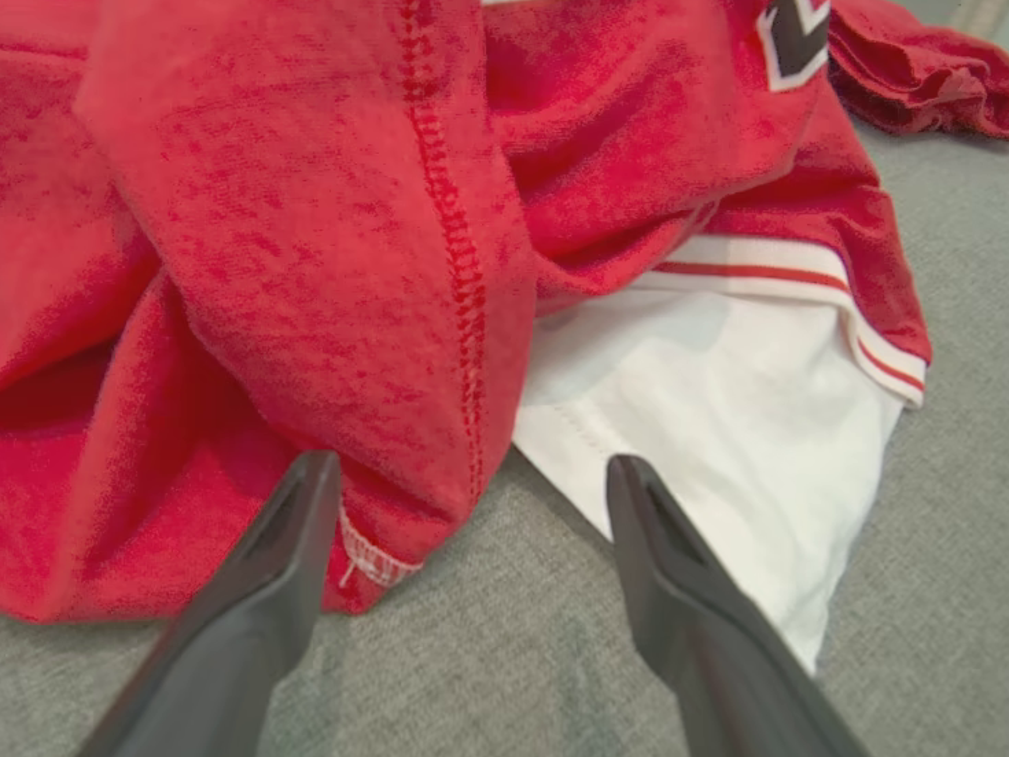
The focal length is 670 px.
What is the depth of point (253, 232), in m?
0.106
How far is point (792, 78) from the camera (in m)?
0.137
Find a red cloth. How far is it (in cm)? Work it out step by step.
Position in the image: (923, 77)
Opposite edges: (902, 132), (949, 29)
Size in pixels = √((949 - 902)² + (132 - 29)²) = 113 px
Physical size ≈ 5.6 cm
Depth = focal length · physical size / size in pixels = 670 · 5.6 / 113 = 33.2 cm
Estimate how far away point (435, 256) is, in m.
0.111
